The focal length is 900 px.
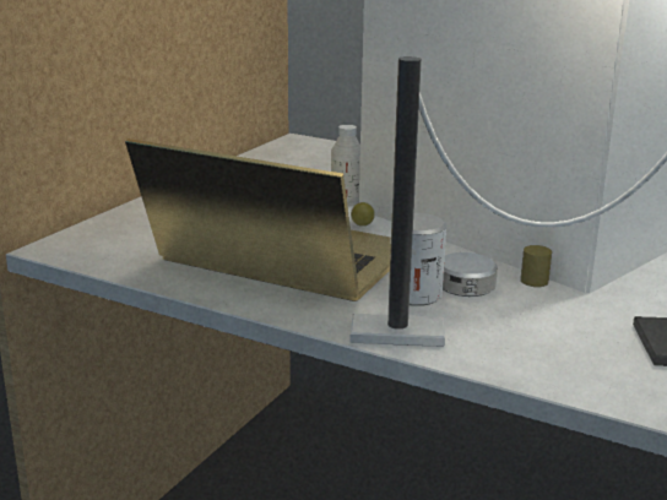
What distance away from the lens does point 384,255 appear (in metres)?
1.344

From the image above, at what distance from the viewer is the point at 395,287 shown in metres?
1.099

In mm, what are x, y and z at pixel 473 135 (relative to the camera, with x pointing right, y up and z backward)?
(209, 171, -1332)

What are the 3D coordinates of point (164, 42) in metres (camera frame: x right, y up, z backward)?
(-0.297, 0.366, -1.598)

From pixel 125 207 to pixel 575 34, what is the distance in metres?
0.804

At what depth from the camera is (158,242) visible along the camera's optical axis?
1325 millimetres

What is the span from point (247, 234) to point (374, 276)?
0.190m

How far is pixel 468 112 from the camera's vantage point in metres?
1.328

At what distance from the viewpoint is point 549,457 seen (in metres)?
2.003

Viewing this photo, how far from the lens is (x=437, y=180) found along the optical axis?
141.0 cm

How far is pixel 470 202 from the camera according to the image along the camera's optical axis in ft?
4.500

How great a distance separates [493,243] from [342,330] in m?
0.333

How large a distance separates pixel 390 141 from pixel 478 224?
0.211m

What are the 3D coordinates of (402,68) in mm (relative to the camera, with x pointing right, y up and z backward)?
(77, 203, -997)

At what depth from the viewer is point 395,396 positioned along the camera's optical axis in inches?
88.08

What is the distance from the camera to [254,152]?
6.135 feet

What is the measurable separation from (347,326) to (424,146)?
0.385 metres
